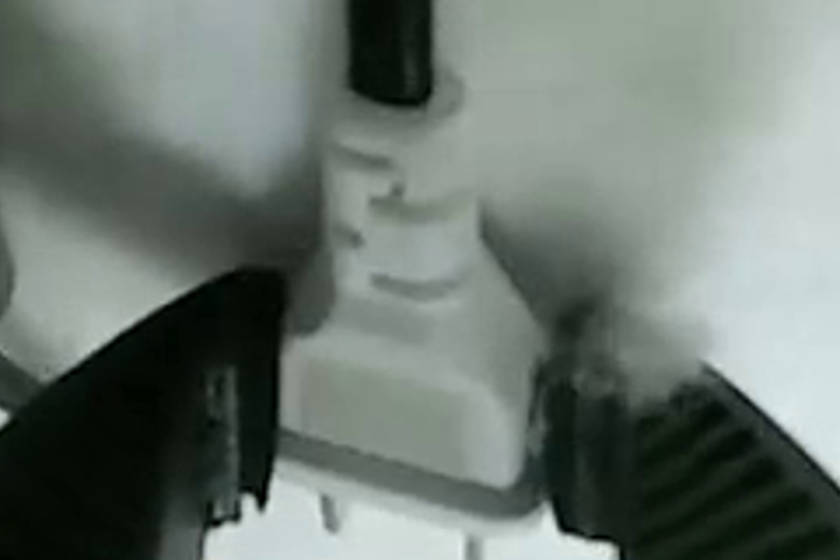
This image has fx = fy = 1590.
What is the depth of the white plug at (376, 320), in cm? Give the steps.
Real span ≈ 1.8 cm
Edges: (292, 320), (533, 320)
Span in pixels = 533 - 292 = 241 px
Distance from the camera = focal length * real span / span in pixels = 1590 * 1.8 / 241 = 11.9 cm
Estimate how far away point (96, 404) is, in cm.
11.0
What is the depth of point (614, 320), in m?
0.12
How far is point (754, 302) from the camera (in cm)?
11.5
